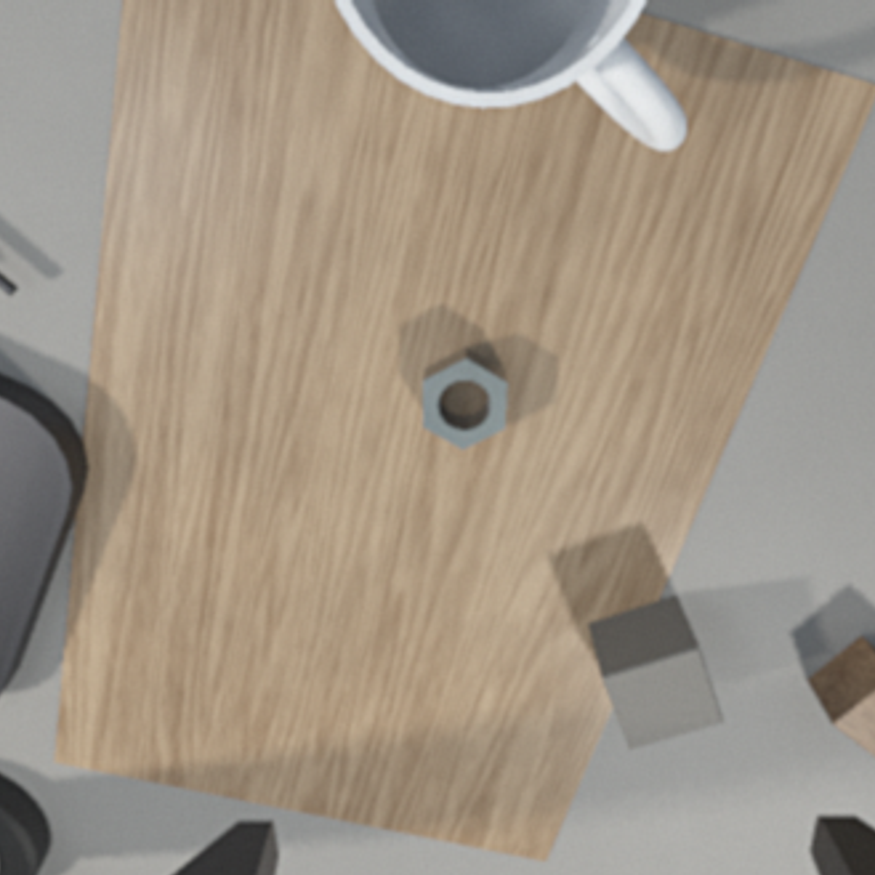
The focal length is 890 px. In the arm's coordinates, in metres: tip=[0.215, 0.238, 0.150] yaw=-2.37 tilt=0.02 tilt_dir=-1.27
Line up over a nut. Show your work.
Nut: at (464, 424)
Going straight down, the gripper lands at: (490, 390)
Gap right in the picture ~ -0.010 m
Gap up in the picture ~ -0.016 m
Picture right, in the arm's axes = (cos(yaw), sin(yaw)) = (cos(-2.37), sin(-2.37)) = (-0.717, -0.697)
Picture up, in the arm's axes = (-sin(yaw), cos(yaw)) = (0.697, -0.717)
Move = gap right * picture right + gap up * picture up = -0.010 * (-0.717, -0.697) + (-0.016) * (0.697, -0.717) = (-0.004, 0.018) m
New position = tip + move = (0.215, 0.238) + (-0.004, 0.018) = (0.211, 0.256) m
Length of the move = sqrt((-0.004)**2 + 0.018**2) = 0.018 m
Lined up already (within 0.02 m)? 0.018 < 0.02, so yes
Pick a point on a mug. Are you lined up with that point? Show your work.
Mug: at (517, 51)
Going straight down, the gripper lands at: (490, 390)
Gap right in the picture ~ 0.010 m
Gap up in the picture ~ 0.115 m
Picture right, in the arm's axes = (cos(yaw), sin(yaw)) = (cos(-2.37), sin(-2.37)) = (-0.717, -0.697)
Picture up, in the arm's axes = (-sin(yaw), cos(yaw)) = (0.697, -0.717)
Move = gap right * picture right + gap up * picture up = 0.010 * (-0.717, -0.697) + 0.115 * (0.697, -0.717) = (0.073, -0.089) m
New position = tip + move = (0.215, 0.238) + (0.073, -0.089) = (0.288, 0.149) m
Length of the move = sqrt(0.073**2 + (-0.089)**2) = 0.115 m
Lined up (within 0.02 m)? 0.115 >= 0.02, so no
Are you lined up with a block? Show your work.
Block: at (655, 674)
Going straight down, the gripper lands at: (490, 390)
Gap right in the picture ~ 0.066 m
Gap up in the picture ~ -0.116 m
Picture right, in the arm's axes = (cos(yaw), sin(yaw)) = (cos(-2.37), sin(-2.37)) = (-0.717, -0.697)
Picture up, in the arm's axes = (-sin(yaw), cos(yaw)) = (0.697, -0.717)
Move = gap right * picture right + gap up * picture up = 0.066 * (-0.717, -0.697) + (-0.116) * (0.697, -0.717) = (-0.128, 0.037) m
New position = tip + move = (0.215, 0.238) + (-0.128, 0.037) = (0.087, 0.275) m
Length of the move = sqrt((-0.128)**2 + 0.037**2) = 0.133 m
Lined up (within 0.02 m)? 0.133 >= 0.02, so no
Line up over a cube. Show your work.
Cube: at (871, 698)
Going straight down, the gripper lands at: (490, 390)
Gap right in the picture ~ 0.161 m
Gap up in the picture ~ -0.137 m
Picture right, in the arm's axes = (cos(yaw), sin(yaw)) = (cos(-2.37), sin(-2.37)) = (-0.717, -0.697)
Picture up, in the arm's axes = (-sin(yaw), cos(yaw)) = (0.697, -0.717)
Move = gap right * picture right + gap up * picture up = 0.161 * (-0.717, -0.697) + (-0.137) * (0.697, -0.717) = (-0.211, -0.014) m
New position = tip + move = (0.215, 0.238) + (-0.211, -0.014) = (0.004, 0.224) m
Length of the move = sqrt((-0.211)**2 + (-0.014)**2) = 0.211 m
Lined up already (within 0.02 m)? 0.211 >= 0.02, so no
